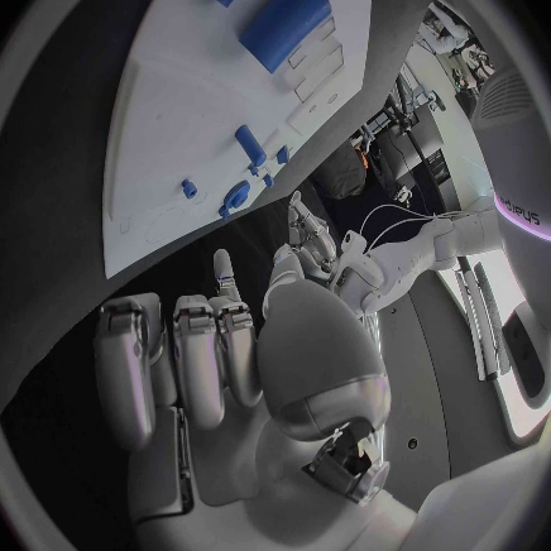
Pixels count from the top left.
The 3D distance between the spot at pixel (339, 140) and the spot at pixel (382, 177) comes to 207 centimetres.
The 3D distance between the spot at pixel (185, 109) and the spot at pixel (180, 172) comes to 6 centimetres.
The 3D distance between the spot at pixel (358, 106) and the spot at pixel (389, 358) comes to 179 centimetres.
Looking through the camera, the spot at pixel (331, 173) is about 135 centimetres away.
